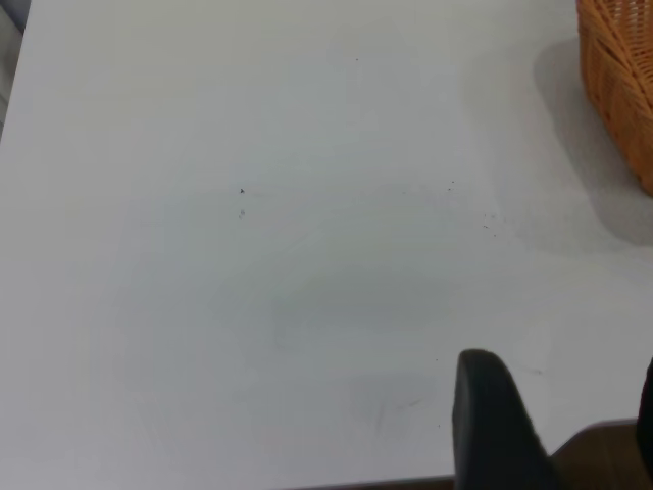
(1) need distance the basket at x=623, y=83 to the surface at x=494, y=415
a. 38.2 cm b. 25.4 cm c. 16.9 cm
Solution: a. 38.2 cm
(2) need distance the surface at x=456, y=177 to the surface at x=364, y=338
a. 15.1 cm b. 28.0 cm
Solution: a. 15.1 cm
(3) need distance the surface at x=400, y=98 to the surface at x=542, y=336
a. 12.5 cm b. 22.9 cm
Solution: b. 22.9 cm
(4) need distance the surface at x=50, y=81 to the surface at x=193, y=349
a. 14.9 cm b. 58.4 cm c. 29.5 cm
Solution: c. 29.5 cm
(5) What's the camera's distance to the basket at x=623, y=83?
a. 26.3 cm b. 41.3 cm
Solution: b. 41.3 cm
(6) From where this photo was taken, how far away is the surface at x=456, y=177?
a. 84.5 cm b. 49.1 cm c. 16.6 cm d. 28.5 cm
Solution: b. 49.1 cm
